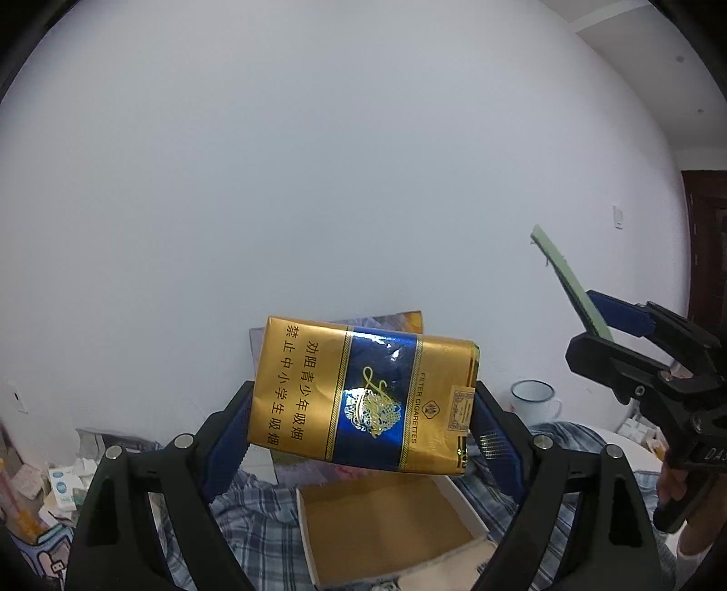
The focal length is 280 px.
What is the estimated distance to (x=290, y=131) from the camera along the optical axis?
408 millimetres

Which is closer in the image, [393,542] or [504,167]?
[393,542]

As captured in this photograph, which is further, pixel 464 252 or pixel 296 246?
pixel 464 252

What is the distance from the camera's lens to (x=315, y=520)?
33.7 cm

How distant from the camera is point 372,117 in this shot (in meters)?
0.44

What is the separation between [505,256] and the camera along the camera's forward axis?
54.9cm

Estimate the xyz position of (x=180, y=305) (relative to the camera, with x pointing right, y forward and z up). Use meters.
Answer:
(-0.311, 0.402, 0.003)

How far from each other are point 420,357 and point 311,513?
16.27 inches

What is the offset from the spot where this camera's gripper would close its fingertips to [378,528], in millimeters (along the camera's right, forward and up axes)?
(24, 191, -299)

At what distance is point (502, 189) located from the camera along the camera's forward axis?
20.80 inches

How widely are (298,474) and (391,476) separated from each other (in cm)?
16.4

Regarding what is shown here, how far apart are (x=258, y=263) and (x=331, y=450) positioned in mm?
396

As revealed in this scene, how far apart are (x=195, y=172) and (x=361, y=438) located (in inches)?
19.37

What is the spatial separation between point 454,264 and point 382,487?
42.9cm

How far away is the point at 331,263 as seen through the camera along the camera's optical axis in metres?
0.46

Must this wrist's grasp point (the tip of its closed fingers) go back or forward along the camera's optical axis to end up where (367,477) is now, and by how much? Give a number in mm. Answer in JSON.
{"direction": "forward", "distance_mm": 263}

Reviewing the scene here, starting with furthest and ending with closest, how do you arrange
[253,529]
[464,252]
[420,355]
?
[464,252], [253,529], [420,355]

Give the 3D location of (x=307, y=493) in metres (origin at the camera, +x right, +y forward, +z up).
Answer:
(-0.089, 0.368, -0.298)

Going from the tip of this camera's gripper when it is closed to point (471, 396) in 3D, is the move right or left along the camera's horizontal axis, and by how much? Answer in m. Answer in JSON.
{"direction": "right", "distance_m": 0.040}

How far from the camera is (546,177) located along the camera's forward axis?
0.56 meters

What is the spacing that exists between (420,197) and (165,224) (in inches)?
18.12

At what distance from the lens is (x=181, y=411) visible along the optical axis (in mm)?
421

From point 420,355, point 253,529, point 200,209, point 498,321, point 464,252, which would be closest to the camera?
point 420,355

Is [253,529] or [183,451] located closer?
[183,451]

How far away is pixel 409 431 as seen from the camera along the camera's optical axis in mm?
89

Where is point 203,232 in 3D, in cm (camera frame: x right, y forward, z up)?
(-26.5, 39.8, 12.2)

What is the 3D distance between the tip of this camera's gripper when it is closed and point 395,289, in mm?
373
